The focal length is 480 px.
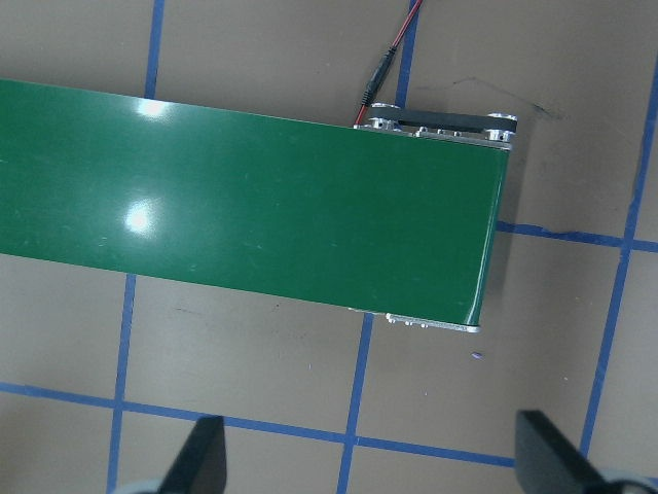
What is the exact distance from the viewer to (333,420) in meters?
0.489

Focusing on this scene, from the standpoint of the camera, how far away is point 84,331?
48.8 centimetres

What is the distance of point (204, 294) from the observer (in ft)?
1.574

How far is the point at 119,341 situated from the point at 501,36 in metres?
0.479

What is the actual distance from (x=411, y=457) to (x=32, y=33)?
56.5cm

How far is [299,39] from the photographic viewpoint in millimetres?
449

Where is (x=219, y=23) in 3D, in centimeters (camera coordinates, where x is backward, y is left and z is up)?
(-45.0, 10.8, 21.1)

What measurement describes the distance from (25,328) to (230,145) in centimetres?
30.4

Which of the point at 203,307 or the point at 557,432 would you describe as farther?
the point at 203,307

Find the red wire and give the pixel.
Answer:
(386, 66)

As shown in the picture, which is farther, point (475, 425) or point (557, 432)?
point (475, 425)

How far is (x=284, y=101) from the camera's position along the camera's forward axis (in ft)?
1.495

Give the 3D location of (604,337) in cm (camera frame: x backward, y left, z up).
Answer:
(-47.0, -26.9, -9.0)

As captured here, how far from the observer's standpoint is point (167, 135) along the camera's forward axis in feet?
1.299

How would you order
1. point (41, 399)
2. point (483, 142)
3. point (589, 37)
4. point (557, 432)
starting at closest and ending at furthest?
point (557, 432) → point (483, 142) → point (589, 37) → point (41, 399)

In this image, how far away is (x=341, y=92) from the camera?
0.453 m

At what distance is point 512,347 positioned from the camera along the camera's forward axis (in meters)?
0.474

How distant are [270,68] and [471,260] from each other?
0.258m
